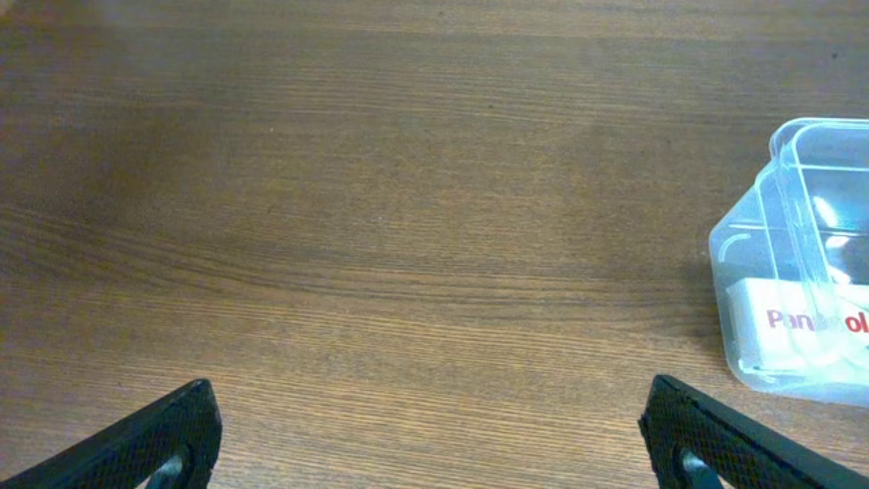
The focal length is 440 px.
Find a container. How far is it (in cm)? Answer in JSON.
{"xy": [789, 239], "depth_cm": 21.0}
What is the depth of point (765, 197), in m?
0.243
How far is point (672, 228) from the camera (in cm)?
31.3
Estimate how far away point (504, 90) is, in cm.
38.1
